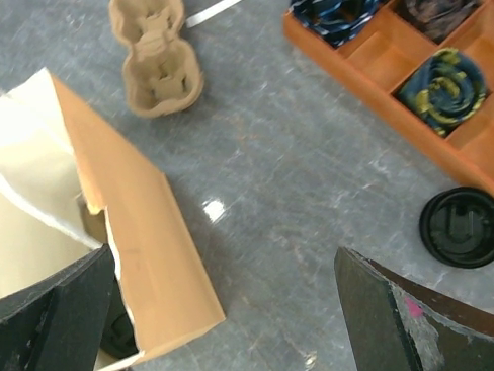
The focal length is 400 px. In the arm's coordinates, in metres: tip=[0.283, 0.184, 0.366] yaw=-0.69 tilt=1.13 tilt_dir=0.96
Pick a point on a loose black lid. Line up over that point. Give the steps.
Loose black lid: at (463, 226)
Where the gripper would land: (270, 292)
Error right in the image ≈ 0.222 m
Error up in the image ≈ 0.069 m
Image right, in the arm's axes = (cos(yaw), sin(yaw)) = (cos(-0.69), sin(-0.69)) = (0.771, -0.637)
Image up, in the arm's axes = (-sin(yaw), cos(yaw)) = (0.637, 0.771)
Move = error right * image right + error up * image up = 0.222 * (0.771, -0.637) + 0.069 * (0.637, 0.771) = (0.215, -0.088) m
Goal = tip + move = (0.283, 0.184) + (0.215, -0.088) = (0.498, 0.096) m
Length of the move = sqrt(0.215^2 + (-0.088)^2) = 0.232 m
Lined up before moving (within 0.02 m)? 0.232 >= 0.02, so no
